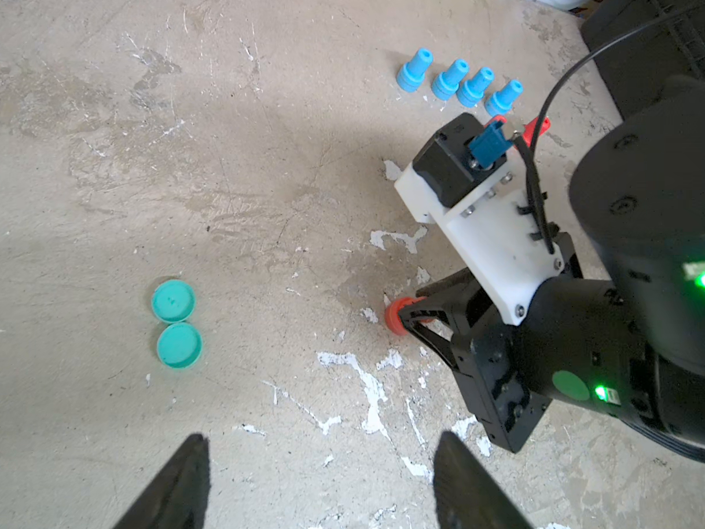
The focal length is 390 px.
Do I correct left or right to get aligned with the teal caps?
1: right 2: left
2: left
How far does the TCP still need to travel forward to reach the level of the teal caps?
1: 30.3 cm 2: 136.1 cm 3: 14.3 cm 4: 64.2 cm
3: 14.3 cm
